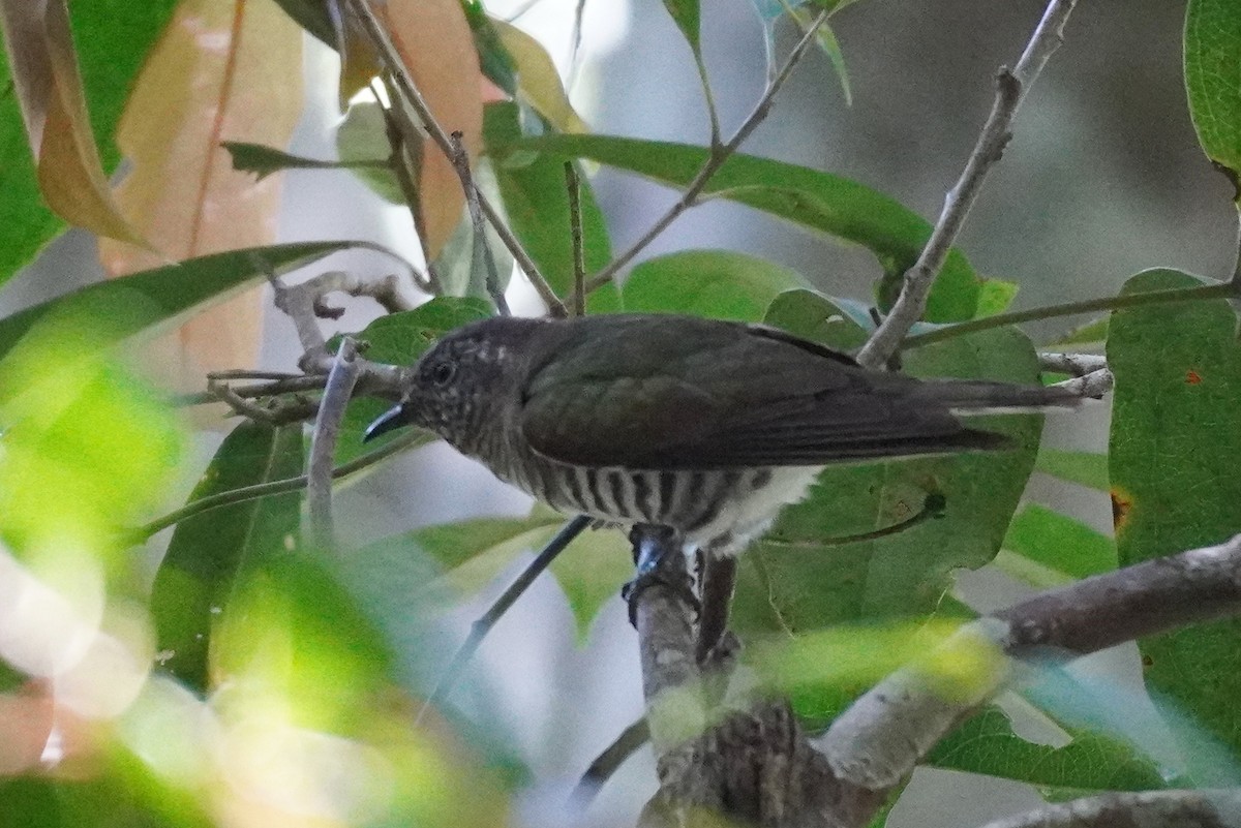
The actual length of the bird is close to 16.0 centimetres.
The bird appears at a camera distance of 39.5 centimetres.
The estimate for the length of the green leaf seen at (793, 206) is 11.3 centimetres.
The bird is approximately 5.2 centimetres in width.
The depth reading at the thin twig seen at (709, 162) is 40.4 centimetres.
